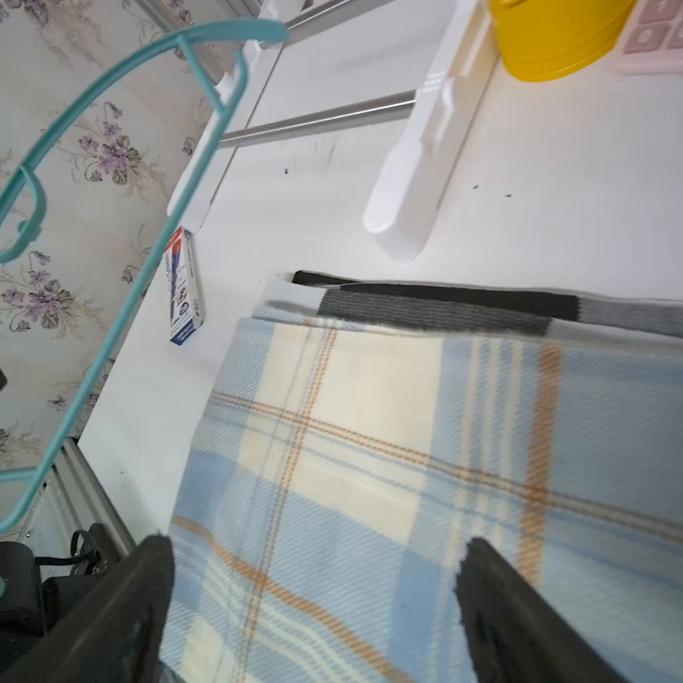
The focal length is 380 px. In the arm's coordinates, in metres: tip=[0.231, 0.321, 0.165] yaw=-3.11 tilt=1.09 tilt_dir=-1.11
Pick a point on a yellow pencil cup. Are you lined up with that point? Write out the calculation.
Yellow pencil cup: pixel (555, 36)
Going straight down, the gripper lands at: (475, 554)
Error right in the picture ≈ 0.106 m
Error up in the picture ≈ 0.284 m
Picture right, in the arm's axes = (cos(yaw), sin(yaw)) = (cos(-3.11), sin(-3.11)) = (-1.000, -0.032)
Picture up, in the arm's axes = (-sin(yaw), cos(yaw)) = (0.032, -1.000)
Move = error right × picture right + error up × picture up = 0.106 × (-1.000, -0.032) + 0.284 × (0.032, -1.000) = (-0.097, -0.287) m
Target = tip + move = (0.231, 0.321) + (-0.097, -0.287) = (0.134, 0.034) m
Length of the move = √((-0.097)² + (-0.287)²) = 0.303 m
Lined up (within 0.02 m)? 0.303 ≥ 0.02, so no
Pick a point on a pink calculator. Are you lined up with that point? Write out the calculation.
Pink calculator: pixel (680, 34)
Going straight down, the gripper lands at: (475, 554)
Error right in the picture ≈ 0.157 m
Error up in the picture ≈ 0.247 m
Picture right, in the arm's axes = (cos(yaw), sin(yaw)) = (cos(-3.11), sin(-3.11)) = (-1.000, -0.032)
Picture up, in the arm's axes = (-sin(yaw), cos(yaw)) = (0.032, -1.000)
Move = error right × picture right + error up × picture up = 0.157 × (-1.000, -0.032) + 0.247 × (0.032, -1.000) = (-0.149, -0.252) m
Target = tip + move = (0.231, 0.321) + (-0.149, -0.252) = (0.082, 0.069) m
Length of the move = √((-0.149)² + (-0.252)²) = 0.293 m
Lined up (within 0.02 m)? 0.293 ≥ 0.02, so no
